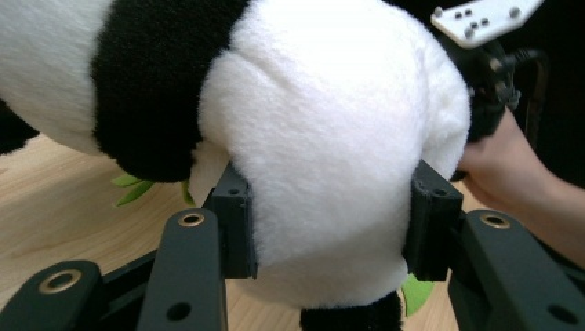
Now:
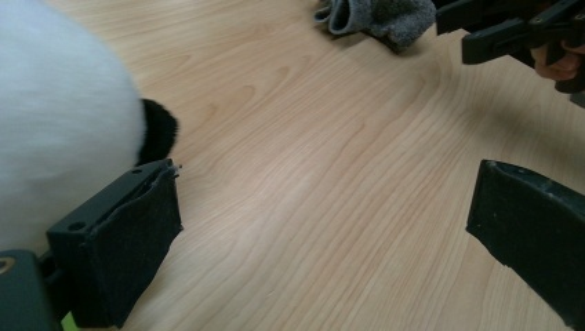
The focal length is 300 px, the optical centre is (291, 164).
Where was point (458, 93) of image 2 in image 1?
hidden
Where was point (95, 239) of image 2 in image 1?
on the gripper
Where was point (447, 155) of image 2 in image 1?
hidden
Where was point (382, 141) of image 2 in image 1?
hidden
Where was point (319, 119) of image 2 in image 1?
hidden
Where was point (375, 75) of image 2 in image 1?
hidden
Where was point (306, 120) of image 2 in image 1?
hidden
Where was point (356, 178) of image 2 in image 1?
hidden
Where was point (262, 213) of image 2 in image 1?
hidden
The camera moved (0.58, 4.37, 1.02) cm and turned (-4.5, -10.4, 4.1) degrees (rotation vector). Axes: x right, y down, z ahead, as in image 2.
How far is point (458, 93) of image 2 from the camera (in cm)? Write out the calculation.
Same point in image 1: hidden, so can't triangulate
Estimated depth ~ 34.4 cm
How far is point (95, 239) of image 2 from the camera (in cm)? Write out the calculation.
Same point in image 1: it moves with the camera, so can't triangulate
Estimated depth ~ 5.8 cm
